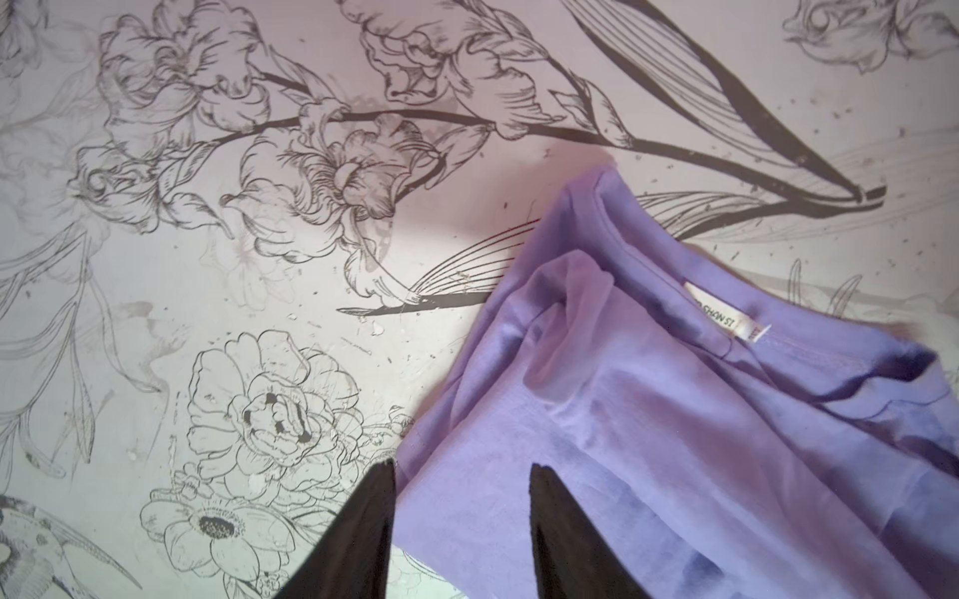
Would a 5 cm advance of the TCP along its approach vector fall short of the lavender cloth at column 757, row 466? Yes or no?
=> no
Need the left-right offset of the lavender cloth at column 757, row 466 wrt the fingertips. Measure in centimetres.
=> The horizontal offset in the image from the tool tip to the lavender cloth at column 757, row 466 is 12.3 cm to the right.
